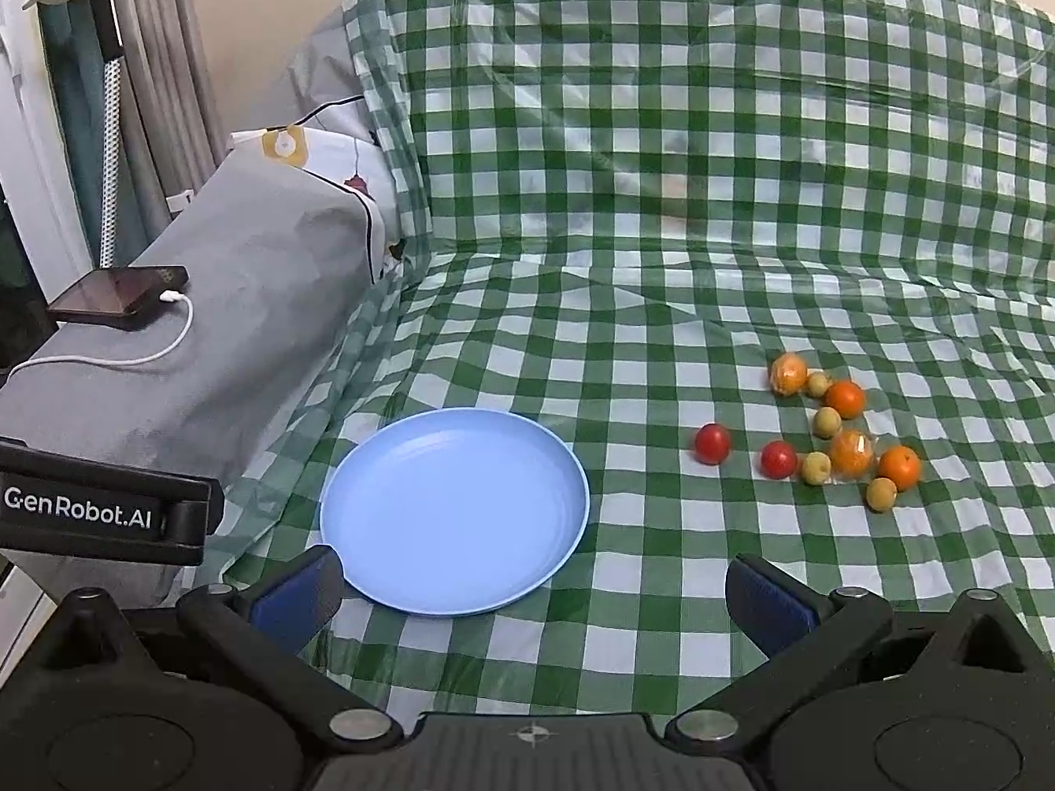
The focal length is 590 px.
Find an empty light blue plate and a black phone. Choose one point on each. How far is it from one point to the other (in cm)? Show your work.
Empty light blue plate: at (454, 510), depth ≈ 44.3 cm
Black phone: at (119, 294), depth ≈ 40.2 cm
Difference in the image plane ≈ 34.1 cm
Depth difference = 44.3 − 40.2 = 4.1 cm
Straight-line distance = √(difference in the image plane² + depth difference²) = √(34.1² + 4.1²) = 34.3 cm
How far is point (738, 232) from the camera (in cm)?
71.9
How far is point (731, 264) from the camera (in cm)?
68.8
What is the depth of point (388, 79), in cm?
64.8
